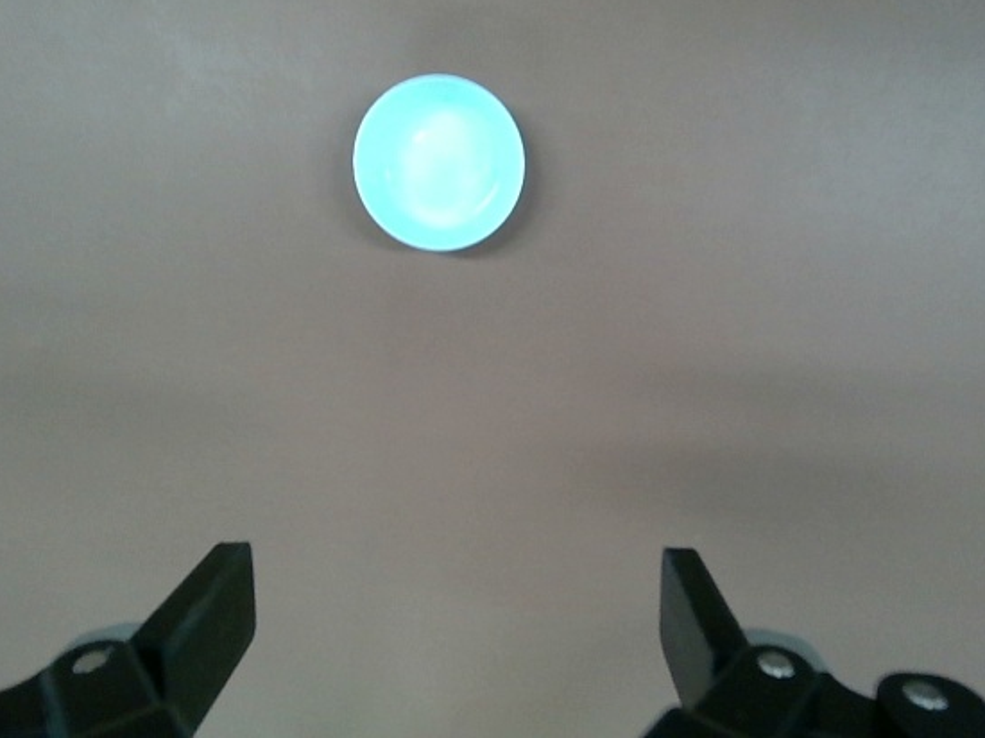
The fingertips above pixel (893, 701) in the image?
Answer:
Yes.
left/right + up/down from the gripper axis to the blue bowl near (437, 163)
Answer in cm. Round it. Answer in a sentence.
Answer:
In the gripper frame, pointing the fingers straight at the blue bowl near (437, 163) calls for a shift of 4 cm to the left and 13 cm up.
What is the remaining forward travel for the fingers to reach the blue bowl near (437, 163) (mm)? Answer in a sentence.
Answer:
The approach-axis offset between the TCP and the blue bowl near (437, 163) is 362 mm.
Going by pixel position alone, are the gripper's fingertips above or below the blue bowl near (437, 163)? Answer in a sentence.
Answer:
The gripper's fingertips appear below the blue bowl near (437, 163) in the photo.
